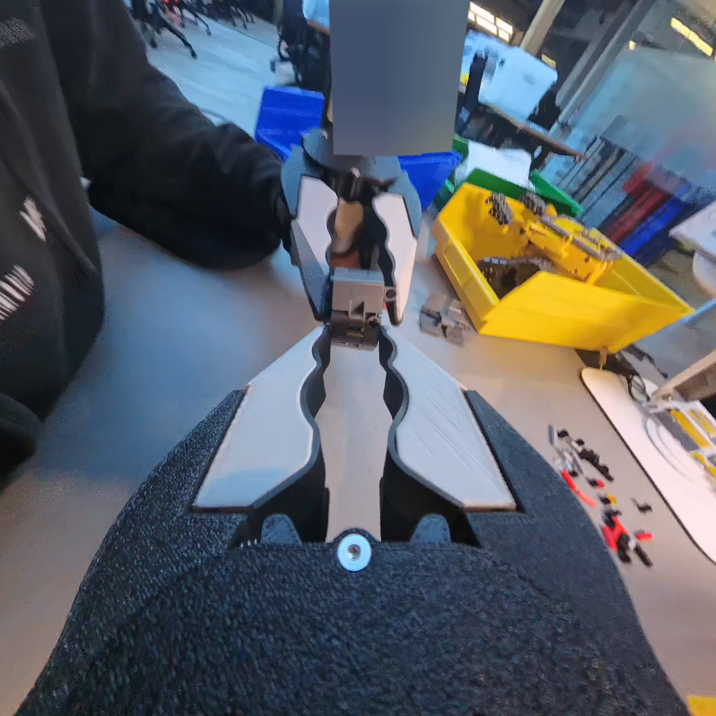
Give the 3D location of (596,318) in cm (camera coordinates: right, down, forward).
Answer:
(30.1, -5.0, 37.9)

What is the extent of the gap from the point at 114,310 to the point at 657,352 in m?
3.31

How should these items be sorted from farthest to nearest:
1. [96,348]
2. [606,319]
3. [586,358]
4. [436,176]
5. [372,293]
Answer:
[436,176] → [586,358] → [606,319] → [96,348] → [372,293]

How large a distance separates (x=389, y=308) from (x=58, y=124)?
0.23 m

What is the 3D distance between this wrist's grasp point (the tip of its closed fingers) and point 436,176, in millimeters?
492

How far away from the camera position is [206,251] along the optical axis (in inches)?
11.41

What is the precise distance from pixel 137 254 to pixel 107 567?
0.30 m

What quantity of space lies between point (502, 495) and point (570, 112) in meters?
6.92

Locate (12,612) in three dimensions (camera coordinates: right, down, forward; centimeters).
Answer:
(-14.4, 10.6, 12.5)

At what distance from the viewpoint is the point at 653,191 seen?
12.255ft

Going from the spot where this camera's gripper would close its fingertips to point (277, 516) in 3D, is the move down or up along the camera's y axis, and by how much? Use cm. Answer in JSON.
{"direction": "down", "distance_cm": 4.6}

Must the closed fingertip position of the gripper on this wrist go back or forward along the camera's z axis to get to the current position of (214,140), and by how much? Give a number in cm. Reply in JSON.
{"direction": "forward", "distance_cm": 12.2}

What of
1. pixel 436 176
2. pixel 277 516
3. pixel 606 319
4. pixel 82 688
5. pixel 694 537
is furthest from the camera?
pixel 436 176

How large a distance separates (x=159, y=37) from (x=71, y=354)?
491.3cm

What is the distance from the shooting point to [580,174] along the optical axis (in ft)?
15.19

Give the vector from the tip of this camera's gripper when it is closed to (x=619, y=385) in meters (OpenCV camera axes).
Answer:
(0.352, 0.052, 0.252)

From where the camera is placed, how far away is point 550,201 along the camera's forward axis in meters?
0.59

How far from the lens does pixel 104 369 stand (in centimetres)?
20.0

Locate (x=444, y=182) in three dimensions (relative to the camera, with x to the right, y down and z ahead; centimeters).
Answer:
(17.3, -35.0, 60.1)

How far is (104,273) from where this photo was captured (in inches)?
9.83

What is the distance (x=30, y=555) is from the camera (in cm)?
13.7

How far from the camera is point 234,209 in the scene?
29.9cm

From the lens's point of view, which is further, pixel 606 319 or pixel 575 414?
pixel 606 319

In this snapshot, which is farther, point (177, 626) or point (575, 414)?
point (575, 414)

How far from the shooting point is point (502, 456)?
0.07m

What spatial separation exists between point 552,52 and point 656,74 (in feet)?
6.21

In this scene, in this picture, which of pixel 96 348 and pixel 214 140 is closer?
pixel 96 348
